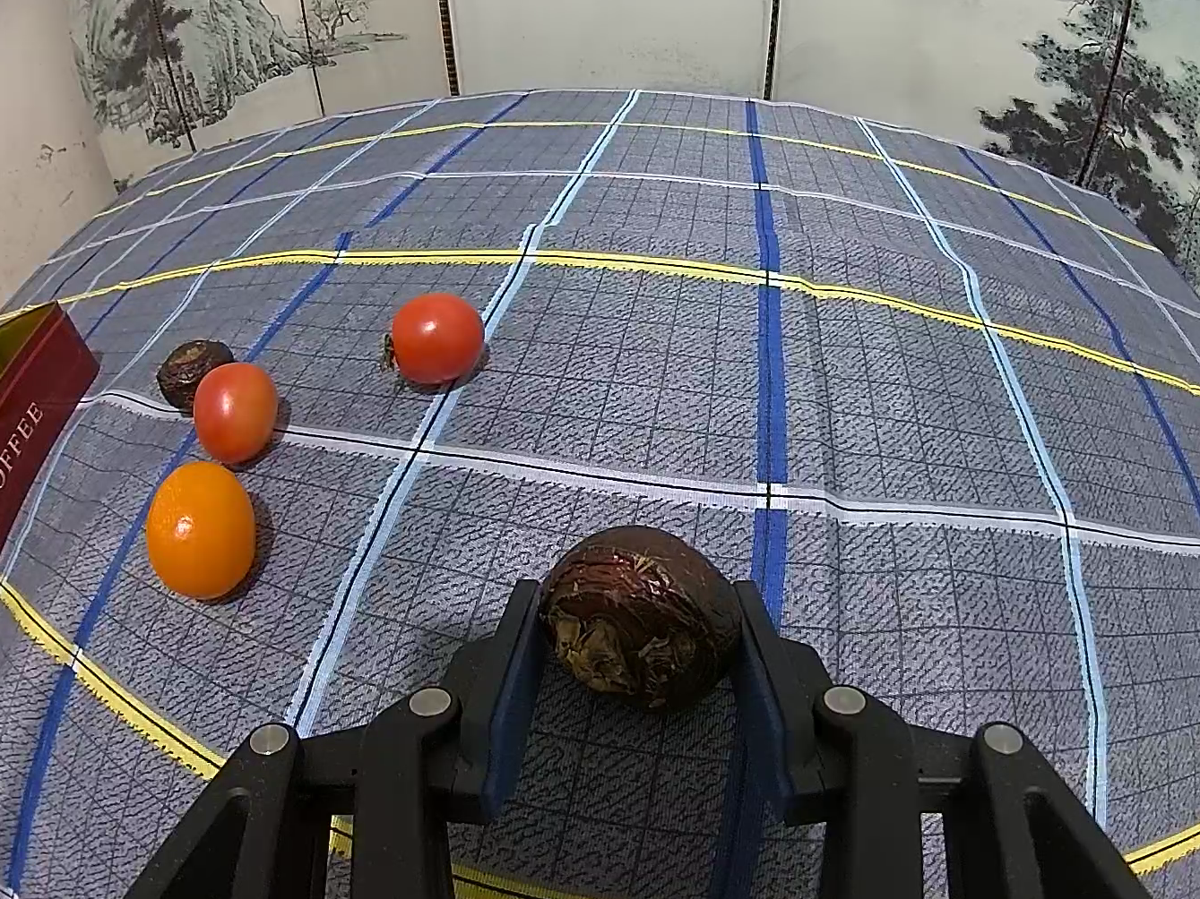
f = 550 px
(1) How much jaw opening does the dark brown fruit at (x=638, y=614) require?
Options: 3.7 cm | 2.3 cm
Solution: 3.7 cm
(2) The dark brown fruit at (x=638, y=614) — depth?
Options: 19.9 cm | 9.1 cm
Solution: 9.1 cm
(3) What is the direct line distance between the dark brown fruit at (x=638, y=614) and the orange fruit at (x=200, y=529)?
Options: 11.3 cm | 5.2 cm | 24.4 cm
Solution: 11.3 cm
